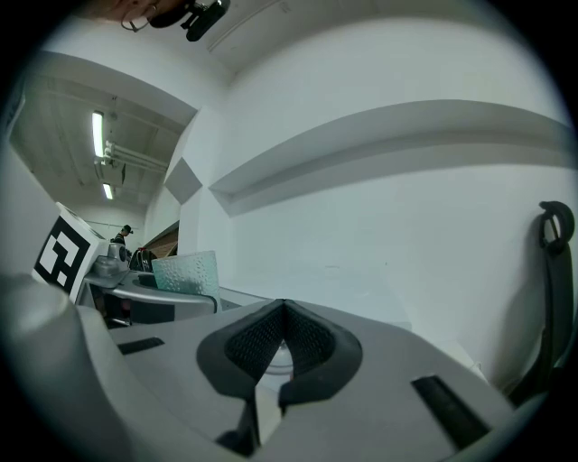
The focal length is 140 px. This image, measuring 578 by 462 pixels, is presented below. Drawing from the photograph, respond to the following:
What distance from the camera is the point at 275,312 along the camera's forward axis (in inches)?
3.47

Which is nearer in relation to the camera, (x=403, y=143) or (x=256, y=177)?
(x=403, y=143)

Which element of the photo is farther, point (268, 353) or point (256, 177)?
point (256, 177)

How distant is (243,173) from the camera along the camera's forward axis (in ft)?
1.973

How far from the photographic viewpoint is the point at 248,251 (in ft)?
2.195

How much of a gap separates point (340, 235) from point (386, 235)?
154mm

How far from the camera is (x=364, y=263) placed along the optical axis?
402mm

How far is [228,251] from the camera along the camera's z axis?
750 millimetres

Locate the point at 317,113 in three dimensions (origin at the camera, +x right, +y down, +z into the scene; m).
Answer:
(0.096, -0.392, 0.365)

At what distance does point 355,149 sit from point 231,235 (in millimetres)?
746

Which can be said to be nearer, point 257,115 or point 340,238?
point 340,238

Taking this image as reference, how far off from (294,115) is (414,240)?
23.18 inches

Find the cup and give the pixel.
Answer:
(188, 270)

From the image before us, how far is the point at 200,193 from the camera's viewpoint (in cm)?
67.2

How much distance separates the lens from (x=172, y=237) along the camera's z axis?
57.92 inches

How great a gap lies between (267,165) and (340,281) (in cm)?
54.6

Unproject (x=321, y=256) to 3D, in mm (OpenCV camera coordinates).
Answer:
(118, 93, 480)

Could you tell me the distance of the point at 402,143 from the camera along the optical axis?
360 millimetres
